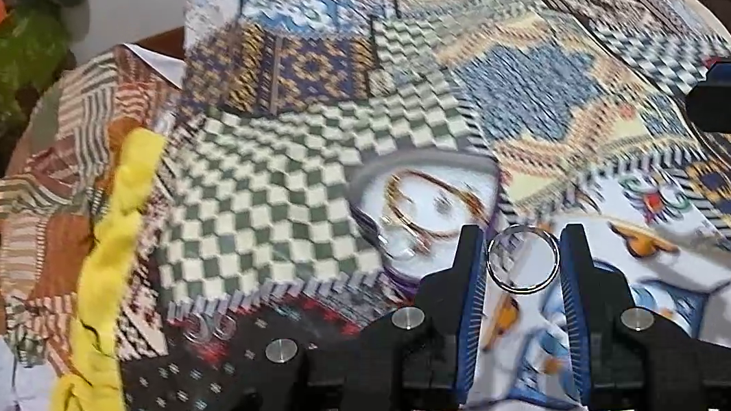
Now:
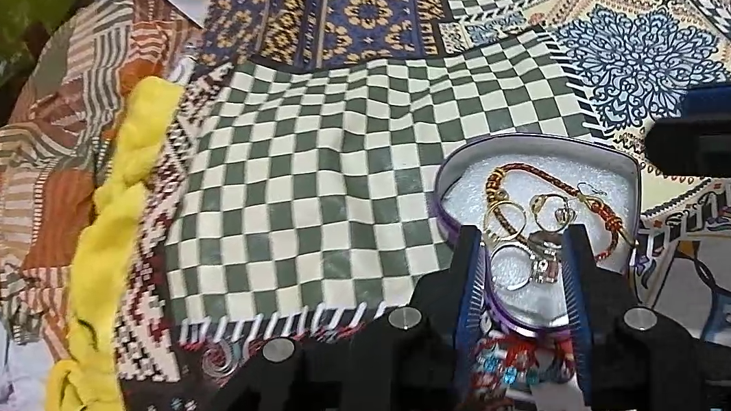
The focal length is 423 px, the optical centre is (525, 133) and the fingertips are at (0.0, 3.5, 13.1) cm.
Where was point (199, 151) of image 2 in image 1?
[182, 179]
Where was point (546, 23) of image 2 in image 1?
[451, 63]
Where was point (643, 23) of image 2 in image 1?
[533, 54]
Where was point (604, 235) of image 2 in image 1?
[470, 219]
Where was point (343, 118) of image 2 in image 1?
[289, 149]
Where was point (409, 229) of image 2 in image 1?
[334, 226]
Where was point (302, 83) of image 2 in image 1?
[259, 125]
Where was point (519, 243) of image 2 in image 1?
[408, 227]
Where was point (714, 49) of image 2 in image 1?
[591, 68]
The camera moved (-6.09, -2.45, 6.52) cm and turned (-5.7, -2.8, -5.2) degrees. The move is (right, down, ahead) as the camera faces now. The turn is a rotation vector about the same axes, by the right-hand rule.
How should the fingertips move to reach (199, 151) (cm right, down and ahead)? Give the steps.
In image 1: (182, 179)
Lens distortion: large, but it has little effect on this depth
Corrected for the turn = (182, 179) rotated by (5.7, 2.8, 5.2) degrees = (215, 107)
Disparity in y = 107 - 151 = -44 px
Pixels from centre = 107 - 133 = -26 px
Depth = (focal length * move down - pixels from centre * move ahead) / disparity = (423 * (-2.45) - (-26) * 6.52) / (-44) = (-1036.35 - (-169.52)) / (-44) = -866.83 / (-44) = 19.7 cm
Right of the camera ≈ -19.5 cm
Down from the camera ≈ 1.1 cm
Offset = (right, down, depth) - fingertips = (-19.5, 1.1, 19.7) - (0.0, 3.5, 13.1) = (-19.5, -2.4, 6.6) cm
If I closed now, would that point be between the fingertips? no
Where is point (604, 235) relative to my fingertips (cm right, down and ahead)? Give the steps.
In image 1: (470, 219)
Lens distortion: small
Corrected for the turn = (470, 219) rotated by (5.7, 2.8, 5.2) degrees = (486, 171)
Disparity in x = 486 - 604 = -118 px
Pixels from centre = 486 - 525 = -39 px
Depth = (focal length * move right - pixels from centre * move ahead) / disparity = (423 * (-6.09) - (-39) * 6.52) / (-118) = (-2576.07 - (-254.28)) / (-118) = -2321.79 / (-118) = 19.7 cm
Right of the camera ≈ 3.8 cm
Down from the camera ≈ 4.9 cm
Offset = (right, down, depth) - fingertips = (3.8, 4.9, 19.7) - (0.0, 3.5, 13.1) = (3.8, 1.4, 6.6) cm
If I closed now, would that point be between the fingertips? no
